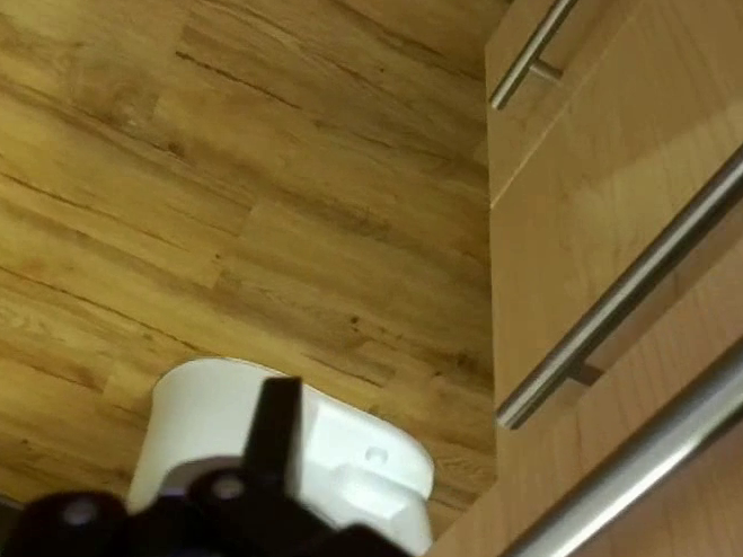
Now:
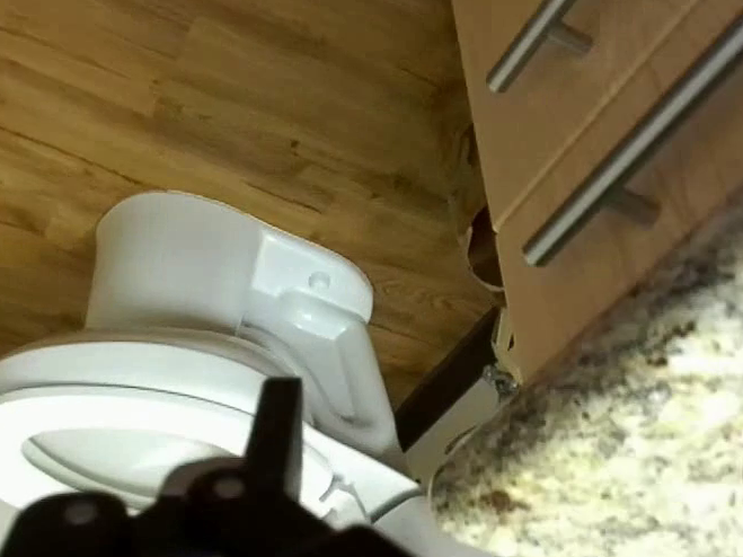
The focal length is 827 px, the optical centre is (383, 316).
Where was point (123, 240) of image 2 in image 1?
[178, 403]
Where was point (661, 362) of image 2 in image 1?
out of view
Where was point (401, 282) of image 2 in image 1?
[465, 460]
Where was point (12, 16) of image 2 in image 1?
[83, 192]
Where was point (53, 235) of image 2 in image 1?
[111, 393]
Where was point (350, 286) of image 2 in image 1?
[409, 462]
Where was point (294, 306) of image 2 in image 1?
[349, 479]
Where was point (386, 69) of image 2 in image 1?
[450, 253]
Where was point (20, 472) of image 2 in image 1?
out of view
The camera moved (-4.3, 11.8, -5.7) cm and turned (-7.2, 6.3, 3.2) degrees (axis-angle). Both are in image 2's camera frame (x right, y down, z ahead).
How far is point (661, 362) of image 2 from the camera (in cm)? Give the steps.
In image 1: out of view, so can't triangulate
Estimated depth ≈ 24.7 cm
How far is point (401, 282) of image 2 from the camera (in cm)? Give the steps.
In image 1: (465, 460)
Lens distortion: small
Corrected for the turn = (465, 460) rotated by (7.2, -6.3, -3.2) degrees = (378, 352)
Parallax in y = 352 - 282 = 70 px
Pixels from centre = 352 - 316 = 36 px
Depth = (focal length · move down - pixels from centre · move ahead) / parallax = (827 · 11.8 - 36 · (-5.7)) / 70 = (9758.6 - (-205.2)) / 70 = 9963.8 / 70 = 142.3 cm
